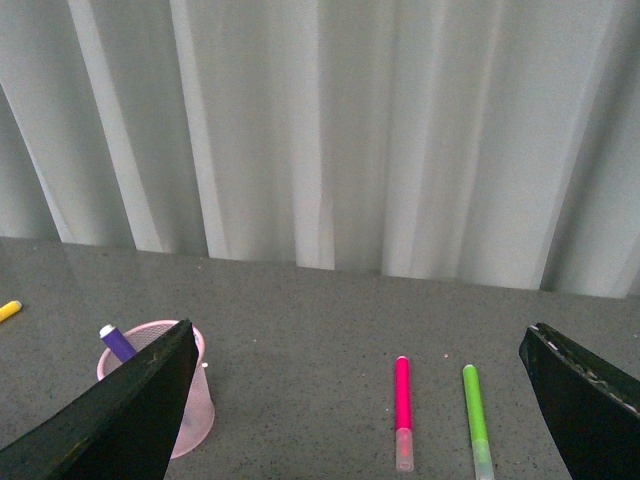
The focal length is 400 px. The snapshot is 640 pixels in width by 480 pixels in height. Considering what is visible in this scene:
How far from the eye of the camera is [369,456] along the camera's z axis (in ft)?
1.226

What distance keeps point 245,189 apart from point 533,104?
0.421 meters

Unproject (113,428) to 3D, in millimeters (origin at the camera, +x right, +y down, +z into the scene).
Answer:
(-36, 32, 68)

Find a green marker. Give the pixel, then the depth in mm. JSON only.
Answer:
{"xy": [477, 418], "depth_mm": 391}

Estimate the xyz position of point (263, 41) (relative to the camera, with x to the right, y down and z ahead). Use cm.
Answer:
(-7.7, -27.8, 54.1)

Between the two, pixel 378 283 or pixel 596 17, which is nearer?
pixel 596 17

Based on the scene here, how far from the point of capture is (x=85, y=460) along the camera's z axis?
0.203 ft

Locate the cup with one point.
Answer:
[195, 395]

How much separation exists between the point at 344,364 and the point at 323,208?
236 millimetres

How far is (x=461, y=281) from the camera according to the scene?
0.676m

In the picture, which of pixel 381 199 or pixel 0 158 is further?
pixel 0 158

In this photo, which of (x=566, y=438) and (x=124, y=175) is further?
(x=124, y=175)

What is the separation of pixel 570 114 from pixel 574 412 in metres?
0.509

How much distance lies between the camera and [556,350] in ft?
0.281

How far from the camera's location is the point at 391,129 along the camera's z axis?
566 millimetres

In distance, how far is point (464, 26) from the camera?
0.468m

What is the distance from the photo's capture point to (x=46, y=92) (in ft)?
1.979

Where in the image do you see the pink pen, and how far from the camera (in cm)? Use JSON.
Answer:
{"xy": [402, 410], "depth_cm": 40.4}

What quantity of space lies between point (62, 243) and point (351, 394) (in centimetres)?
63.5

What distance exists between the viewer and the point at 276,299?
590mm
